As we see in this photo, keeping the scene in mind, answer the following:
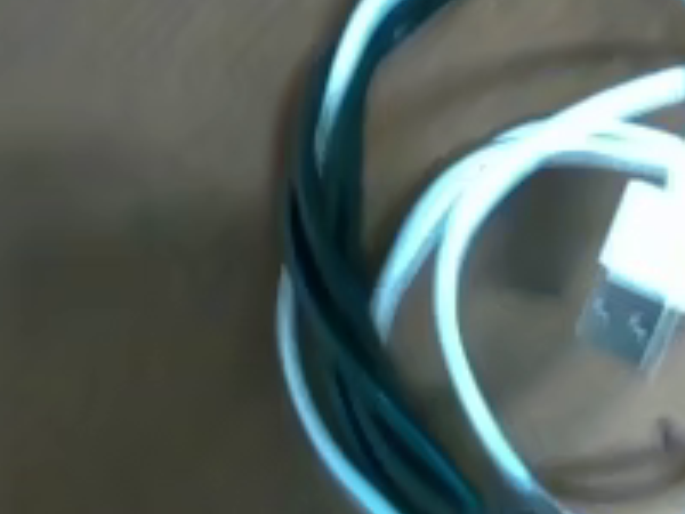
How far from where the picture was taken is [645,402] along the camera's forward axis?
0.647 ft

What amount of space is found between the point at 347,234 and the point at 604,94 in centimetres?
5.4

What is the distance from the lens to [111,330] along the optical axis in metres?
0.21

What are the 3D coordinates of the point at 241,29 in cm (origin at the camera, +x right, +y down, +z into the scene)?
(-2.0, -4.6, 22.2)

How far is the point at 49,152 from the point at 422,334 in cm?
8.3

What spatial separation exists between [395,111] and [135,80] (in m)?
0.05

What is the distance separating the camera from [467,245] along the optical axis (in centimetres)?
20.7

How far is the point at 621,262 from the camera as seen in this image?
196 millimetres

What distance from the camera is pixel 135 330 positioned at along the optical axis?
0.21 m

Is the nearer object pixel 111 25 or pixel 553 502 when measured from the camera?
pixel 553 502

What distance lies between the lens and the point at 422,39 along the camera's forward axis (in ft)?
0.71

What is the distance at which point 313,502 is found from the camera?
0.20m

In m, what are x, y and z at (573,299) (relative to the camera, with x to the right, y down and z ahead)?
(0.041, 0.008, 0.203)

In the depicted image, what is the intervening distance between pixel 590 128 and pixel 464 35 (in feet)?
0.11

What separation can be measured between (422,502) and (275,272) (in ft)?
0.17

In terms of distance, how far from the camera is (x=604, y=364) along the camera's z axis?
0.654 feet

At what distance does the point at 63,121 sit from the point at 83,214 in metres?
0.02

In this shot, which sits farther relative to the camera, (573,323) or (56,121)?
(56,121)

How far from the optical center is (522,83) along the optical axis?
21.3 cm

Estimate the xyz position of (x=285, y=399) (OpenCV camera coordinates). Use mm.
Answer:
(-11, 26, 205)
